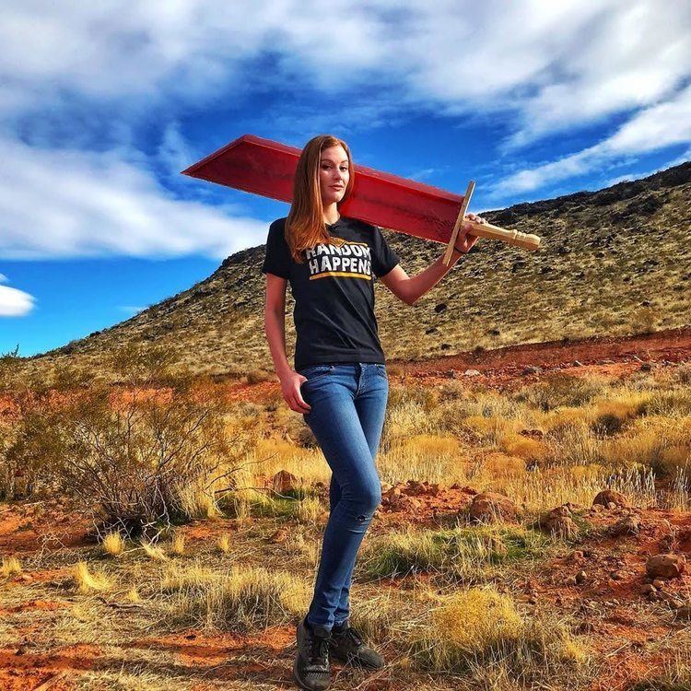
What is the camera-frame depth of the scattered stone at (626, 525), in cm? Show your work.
Opposite edges: (608, 528), (640, 524)
Real span across the line of sight ≈ 23.5 cm
Span in the image = √((640 − 608)² + (528 − 524)²) = 32 px
Focal length ≈ 590 px
Depth = focal length × real span / span in the image = 590 × 23.5 / 32 = 433.3 cm
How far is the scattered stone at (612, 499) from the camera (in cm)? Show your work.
Opposite edges: (592, 501), (627, 502)
Real span across the line of sight ≈ 29.7 cm
Span in the image = √((627 − 592)² + (502 − 501)²) = 35 px
Depth = focal length × real span / span in the image = 590 × 29.7 / 35 = 500.7 cm
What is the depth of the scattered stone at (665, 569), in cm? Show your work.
Opposite edges: (645, 567), (685, 567)
Real span across the line of sight ≈ 23.4 cm
Span in the image = 685 − 645 = 40 px
Depth = focal length × real span / span in the image = 590 × 23.4 / 40 = 345.1 cm
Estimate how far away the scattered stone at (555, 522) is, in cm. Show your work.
Opposite edges: (537, 525), (576, 525)
Real span across the line of sight ≈ 29.8 cm
Span in the image = 576 − 537 = 39 px
Depth = focal length × real span / span in the image = 590 × 29.8 / 39 = 450.8 cm
